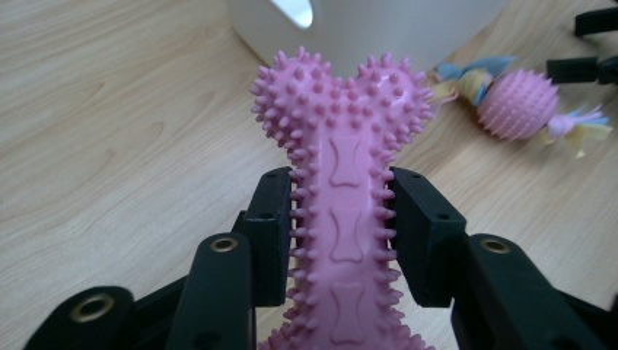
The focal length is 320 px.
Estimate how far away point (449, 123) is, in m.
0.290
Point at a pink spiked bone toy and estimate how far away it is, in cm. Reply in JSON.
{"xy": [343, 166], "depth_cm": 8.6}
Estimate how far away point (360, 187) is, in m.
0.085
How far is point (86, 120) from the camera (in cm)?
25.2
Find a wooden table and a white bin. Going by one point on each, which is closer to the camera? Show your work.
Wooden table: pixel (110, 110), depth ≈ 25.8 cm
White bin: pixel (379, 29), depth ≈ 17.3 cm
Compare the depths: 17.3 < 25.8
Closer: white bin
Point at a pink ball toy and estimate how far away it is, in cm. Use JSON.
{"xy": [518, 102], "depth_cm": 24.7}
